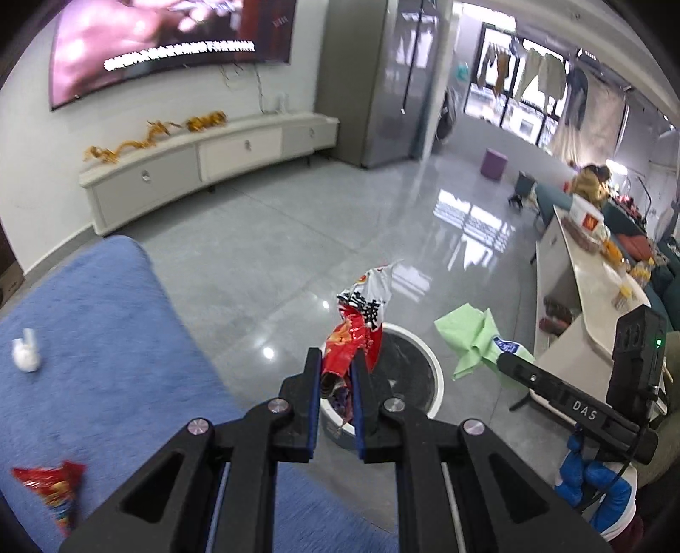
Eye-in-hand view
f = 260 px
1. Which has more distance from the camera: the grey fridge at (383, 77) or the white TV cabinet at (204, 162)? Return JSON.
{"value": "grey fridge"}
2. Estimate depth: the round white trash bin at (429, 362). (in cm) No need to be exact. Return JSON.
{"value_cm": 50}
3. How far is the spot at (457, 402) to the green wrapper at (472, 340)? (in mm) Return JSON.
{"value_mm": 646}
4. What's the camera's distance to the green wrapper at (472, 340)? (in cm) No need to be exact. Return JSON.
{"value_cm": 19}
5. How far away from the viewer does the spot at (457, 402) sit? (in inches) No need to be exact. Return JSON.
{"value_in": 27}
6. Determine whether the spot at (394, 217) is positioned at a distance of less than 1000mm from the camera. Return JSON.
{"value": false}
